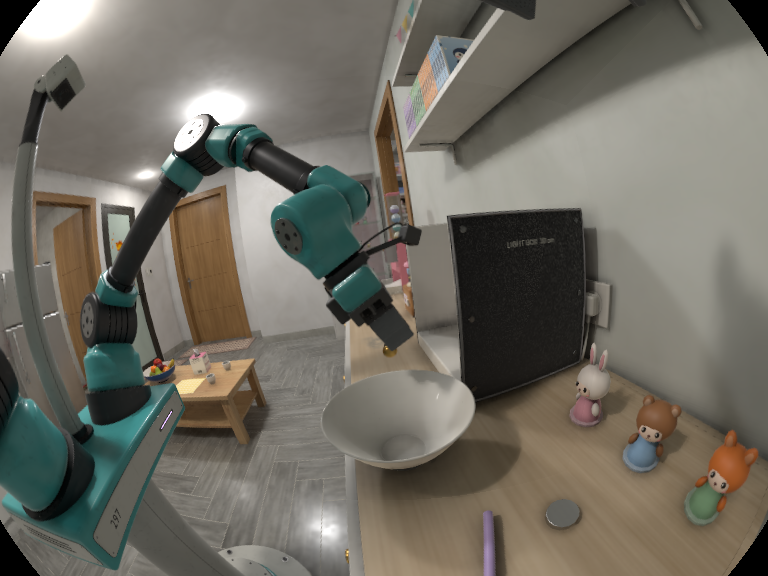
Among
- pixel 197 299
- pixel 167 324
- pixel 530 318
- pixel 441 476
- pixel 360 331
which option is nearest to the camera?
pixel 441 476

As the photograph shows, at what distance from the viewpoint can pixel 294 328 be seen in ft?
10.835

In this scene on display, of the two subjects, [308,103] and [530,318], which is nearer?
[530,318]

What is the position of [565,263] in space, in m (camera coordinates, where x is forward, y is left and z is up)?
(0.389, -0.310, 0.042)

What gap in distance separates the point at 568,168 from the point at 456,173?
1.919 ft

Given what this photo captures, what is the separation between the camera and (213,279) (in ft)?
11.406

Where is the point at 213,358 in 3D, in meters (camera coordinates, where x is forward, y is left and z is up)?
(2.874, 2.157, -0.892)

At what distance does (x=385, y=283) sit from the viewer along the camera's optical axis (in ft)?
5.398

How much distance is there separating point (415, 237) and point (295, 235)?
157mm

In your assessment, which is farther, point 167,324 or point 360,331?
point 167,324

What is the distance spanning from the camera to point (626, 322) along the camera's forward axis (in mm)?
340

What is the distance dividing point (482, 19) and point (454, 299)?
831 mm

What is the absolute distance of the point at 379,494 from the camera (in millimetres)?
255

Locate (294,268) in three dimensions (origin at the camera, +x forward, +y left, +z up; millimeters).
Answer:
(3187, 1097, 239)

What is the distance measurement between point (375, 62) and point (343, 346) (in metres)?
2.742

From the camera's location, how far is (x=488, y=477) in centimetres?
25.1

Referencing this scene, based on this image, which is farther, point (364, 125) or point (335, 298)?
point (364, 125)

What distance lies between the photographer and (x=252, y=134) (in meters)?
0.377

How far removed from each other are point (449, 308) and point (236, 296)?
11.777 feet

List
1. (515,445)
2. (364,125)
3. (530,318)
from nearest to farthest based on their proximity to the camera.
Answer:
1. (515,445)
2. (530,318)
3. (364,125)

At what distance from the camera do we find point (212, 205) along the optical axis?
3.304 m

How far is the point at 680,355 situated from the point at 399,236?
0.484 metres

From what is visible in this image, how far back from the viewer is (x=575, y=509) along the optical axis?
0.158 metres
